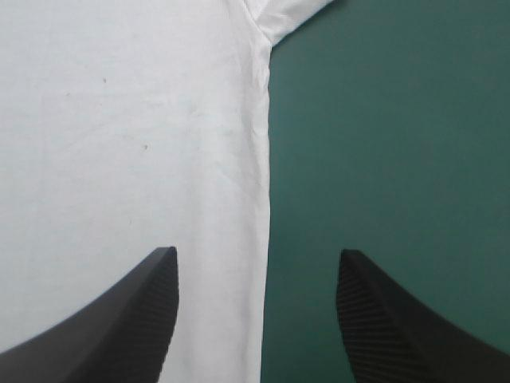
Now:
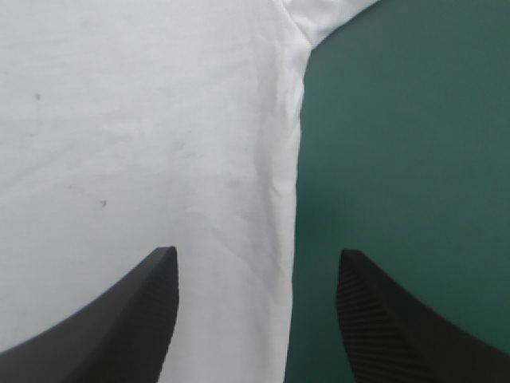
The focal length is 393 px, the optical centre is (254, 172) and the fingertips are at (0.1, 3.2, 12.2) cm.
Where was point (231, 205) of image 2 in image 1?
[227, 146]
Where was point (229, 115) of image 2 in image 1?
[224, 89]
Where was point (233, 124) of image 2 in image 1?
[227, 94]
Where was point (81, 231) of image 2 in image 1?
[131, 165]
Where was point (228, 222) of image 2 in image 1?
[226, 157]
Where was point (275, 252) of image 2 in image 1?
[257, 175]
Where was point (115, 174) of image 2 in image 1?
[153, 128]
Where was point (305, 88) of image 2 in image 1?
[270, 70]
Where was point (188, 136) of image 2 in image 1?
[198, 103]
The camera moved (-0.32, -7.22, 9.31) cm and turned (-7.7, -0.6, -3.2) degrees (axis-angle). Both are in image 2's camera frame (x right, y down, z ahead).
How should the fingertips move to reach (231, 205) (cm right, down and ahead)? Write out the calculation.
In image 1: (227, 146)
Lens distortion: small
Corrected for the turn = (227, 146) rotated by (7.7, 0.6, 3.2) degrees = (234, 91)
Shift in y = 91 − 205 = -114 px
Pixels from centre = 91 − 172 = -81 px
Depth = (focal length × move down − pixels from centre × move ahead) / shift = (393 × (-7.22) − (-81) × 9.31) / (-114) = (-2837.46 − (-754.11)) / (-114) = -2083.35 / (-114) = 18.3 cm
Right of the camera = (x − centre x) × depth / focal length = (231 − 254) × 18.3 / 393 = -1.1 cm
Down from the camera = (y − centre y) × depth / focal length = (205 − 172) × 18.3 / 393 = 1.5 cm
From the fingertips = (right, down, depth) − fingertips = (-1.1, 1.5, 18.3) − (0.1, 3.2, 12.2) = (-1.2, -1.7, 6.1) cm
Between the fingers? no
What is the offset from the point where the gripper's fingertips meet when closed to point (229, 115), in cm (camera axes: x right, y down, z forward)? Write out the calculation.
In image 1: (224, 89)
Lens distortion: small
Corrected for the turn = (224, 89) rotated by (7.7, 0.6, 3.2) degrees = (233, 30)
Shift in y = 30 − 115 = -85 px
Pixels from centre = 30 − 172 = -142 px
Depth = (focal length × move down − pixels from centre × move ahead) / shift = (393 × (-7.22) − (-142) × 9.31) / (-85) = (-2837.46 − (-1322.02)) / (-85) = -1515.44 / (-85) = 17.8 cm
Right of the camera = (x − centre x) × depth / focal length = (229 − 254) × 17.8 / 393 = -1.1 cm
Down from the camera = (y − centre y) × depth / focal length = (115 − 172) × 17.8 / 393 = -2.6 cm
From the fingertips = (right, down, depth) − fingertips = (-1.1, -2.6, 17.8) − (0.1, 3.2, 12.2) = (-1.2, -5.8, 5.6) cm
Between the fingers? no
